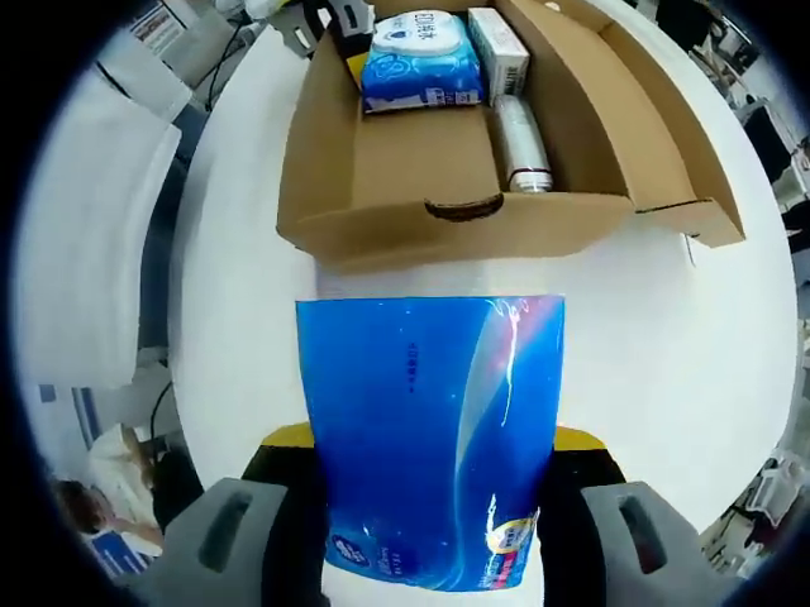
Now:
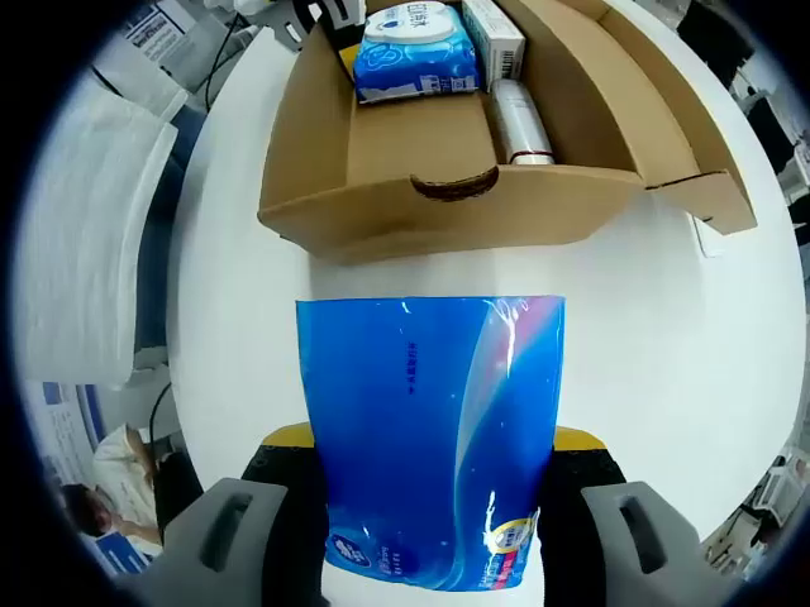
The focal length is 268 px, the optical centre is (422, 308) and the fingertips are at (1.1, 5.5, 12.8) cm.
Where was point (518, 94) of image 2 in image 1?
[520, 110]
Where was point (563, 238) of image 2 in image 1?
[560, 251]
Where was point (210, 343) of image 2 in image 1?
[212, 343]
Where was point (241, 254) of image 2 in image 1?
[244, 257]
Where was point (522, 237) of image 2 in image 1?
[521, 250]
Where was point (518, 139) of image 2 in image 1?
[518, 156]
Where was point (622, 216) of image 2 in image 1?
[615, 232]
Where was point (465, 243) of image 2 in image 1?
[468, 254]
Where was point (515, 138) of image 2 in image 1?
[516, 155]
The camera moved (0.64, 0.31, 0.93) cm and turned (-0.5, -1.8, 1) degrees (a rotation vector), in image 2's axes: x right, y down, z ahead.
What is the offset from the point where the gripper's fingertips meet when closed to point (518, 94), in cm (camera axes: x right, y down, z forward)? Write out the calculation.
Match in image 1: (520, 110)
Lens distortion: too large to triangulate
Depth ≈ 13.7 cm
Right of the camera ≈ 6.9 cm
Down from the camera ≈ -15.5 cm
From the fingertips = (right, down, depth) - fingertips = (6.9, -15.5, 13.7) - (1.1, 5.5, 12.8) = (5.8, -21.0, 0.9) cm
Would the fingertips close on that exact spot? no
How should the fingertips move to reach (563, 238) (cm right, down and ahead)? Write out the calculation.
Match in image 1: (560, 251)
Lens distortion: too large to triangulate
Depth ≈ 14.2 cm
Right of the camera ≈ 8.6 cm
Down from the camera ≈ -4.3 cm
From the fingertips = (right, down, depth) - fingertips = (8.6, -4.3, 14.2) - (1.1, 5.5, 12.8) = (7.5, -9.8, 1.4) cm
Would the fingertips close on that exact spot? no
